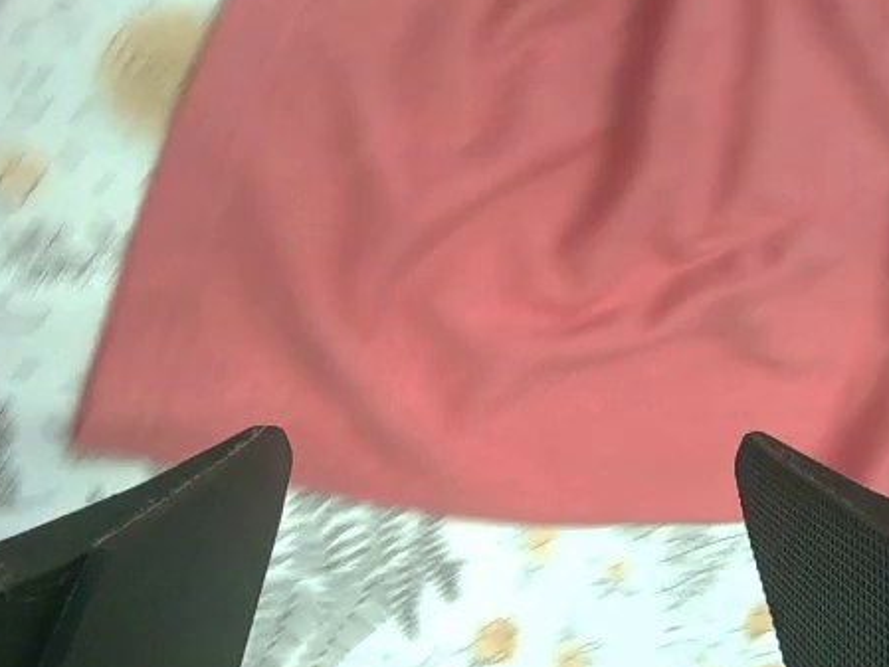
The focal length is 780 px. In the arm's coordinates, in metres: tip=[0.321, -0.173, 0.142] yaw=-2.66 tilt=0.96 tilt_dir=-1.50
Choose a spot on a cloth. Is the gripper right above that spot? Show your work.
Cloth: pixel (604, 181)
Going straight down, the gripper lands at: (323, 398)
Gap right in the image: about 0.109 m
Gap up in the image: about 0.082 m
Image right, in the arm's axes = (cos(yaw), sin(yaw)) = (cos(-2.66), sin(-2.66)) = (-0.886, -0.463)
Image up, in the arm's axes = (-sin(yaw), cos(yaw)) = (0.463, -0.886)
Move = gap right * image right + gap up * image up = 0.109 * (-0.886, -0.463) + 0.082 * (0.463, -0.886) = (-0.059, -0.123) m
New position = tip + move = (0.321, -0.173) + (-0.059, -0.123) = (0.262, -0.296) m
Length of the move = sqrt((-0.059)^2 + (-0.123)^2) = 0.136 m
Lined up (within 0.02 m)? 0.136 >= 0.02, so no
